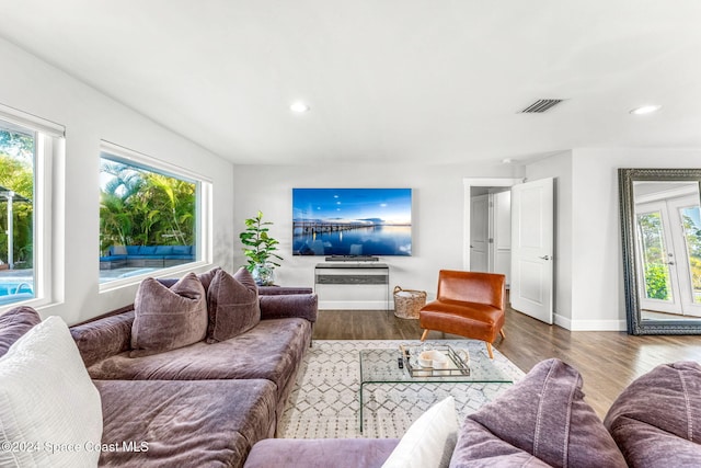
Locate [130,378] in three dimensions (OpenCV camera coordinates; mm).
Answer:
(-1221, 804, 1715)

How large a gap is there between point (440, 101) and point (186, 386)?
98.2 inches

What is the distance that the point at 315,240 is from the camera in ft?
15.4

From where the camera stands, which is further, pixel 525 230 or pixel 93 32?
pixel 525 230

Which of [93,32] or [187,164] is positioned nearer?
[93,32]

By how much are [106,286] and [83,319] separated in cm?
33

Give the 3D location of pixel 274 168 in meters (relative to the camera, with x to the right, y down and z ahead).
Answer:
(-1.17, -1.01, 4.75)

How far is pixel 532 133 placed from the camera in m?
3.18

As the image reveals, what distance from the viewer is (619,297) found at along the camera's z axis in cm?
381

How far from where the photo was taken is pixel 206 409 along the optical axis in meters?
1.37

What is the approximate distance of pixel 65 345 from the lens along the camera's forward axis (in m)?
1.13

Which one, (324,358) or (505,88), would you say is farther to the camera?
(324,358)

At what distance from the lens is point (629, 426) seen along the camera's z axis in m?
0.67

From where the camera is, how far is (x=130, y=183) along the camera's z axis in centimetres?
280

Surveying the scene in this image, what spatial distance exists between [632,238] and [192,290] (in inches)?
189

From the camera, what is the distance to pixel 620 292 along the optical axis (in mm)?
3812

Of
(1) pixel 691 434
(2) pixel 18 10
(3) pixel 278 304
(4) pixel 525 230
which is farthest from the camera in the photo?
(4) pixel 525 230

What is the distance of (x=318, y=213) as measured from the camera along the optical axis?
4.68 m

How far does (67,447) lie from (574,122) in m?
3.85

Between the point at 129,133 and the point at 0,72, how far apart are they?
36.4 inches

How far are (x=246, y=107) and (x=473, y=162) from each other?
3395mm

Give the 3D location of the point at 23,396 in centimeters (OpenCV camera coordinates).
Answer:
(-86, 43, 81)

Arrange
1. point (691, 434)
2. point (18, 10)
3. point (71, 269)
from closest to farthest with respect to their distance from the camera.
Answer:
point (691, 434), point (18, 10), point (71, 269)
